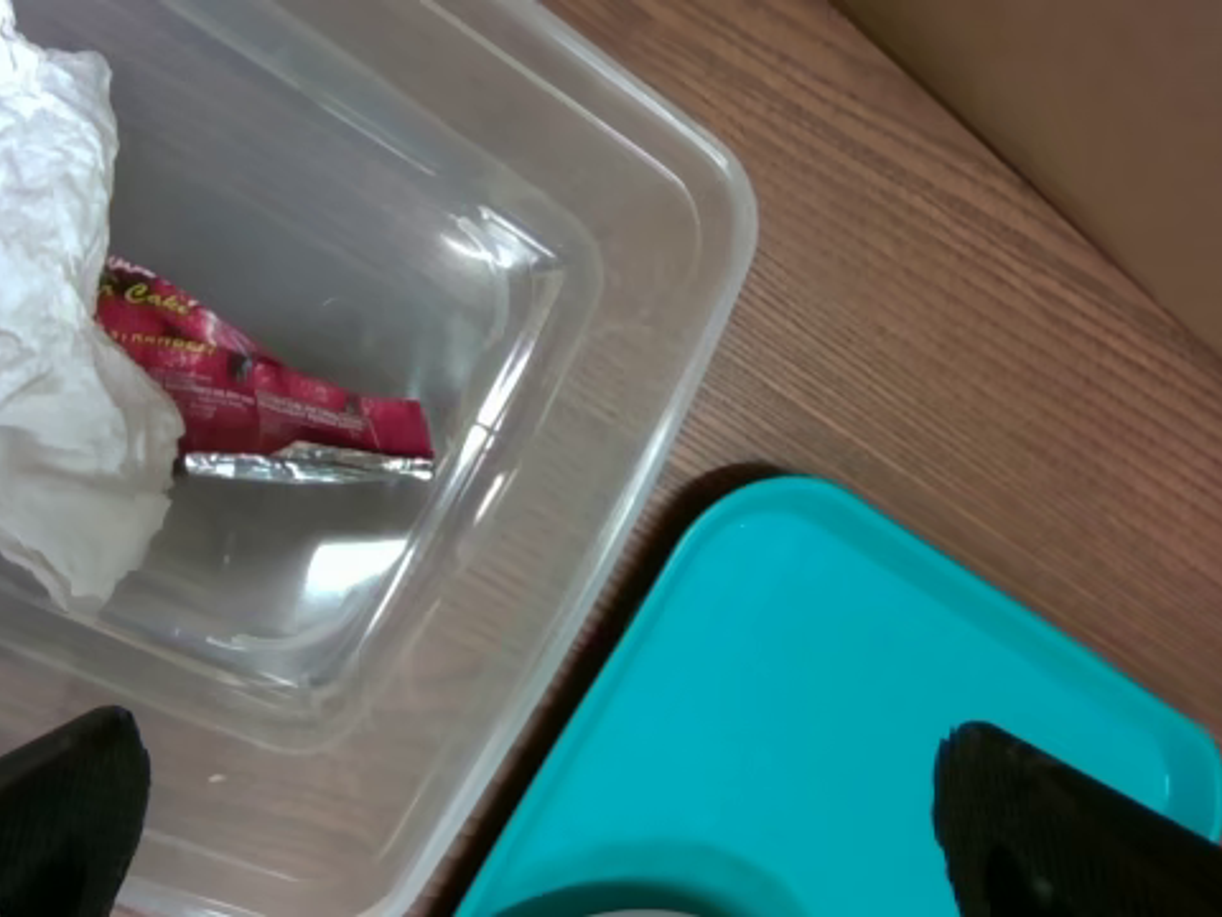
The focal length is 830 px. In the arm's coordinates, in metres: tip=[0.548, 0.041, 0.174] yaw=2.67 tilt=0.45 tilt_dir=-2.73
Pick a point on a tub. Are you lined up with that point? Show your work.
Tub: pixel (709, 217)
Going straight down, the gripper lands at: (380, 507)
Offset right in the picture ≈ 0.059 m
Offset up in the picture ≈ 0.076 m
Picture right, in the arm's axes = (cos(yaw), sin(yaw)) = (cos(2.67), sin(2.67)) = (-0.891, 0.454)
Picture up, in the arm's axes = (-sin(yaw), cos(yaw)) = (-0.454, -0.891)
Move = offset right · picture right + offset up · picture up = 0.059 · (-0.891, 0.454) + 0.076 · (-0.454, -0.891) = (-0.087, -0.041) m
Target = tip + move = (0.548, 0.041) + (-0.087, -0.041) = (0.461, 0.000) m
Distance to move = √((-0.087)² + (-0.041)²) = 0.096 m
Lined up (within 0.02 m)? 0.096 ≥ 0.02, so no
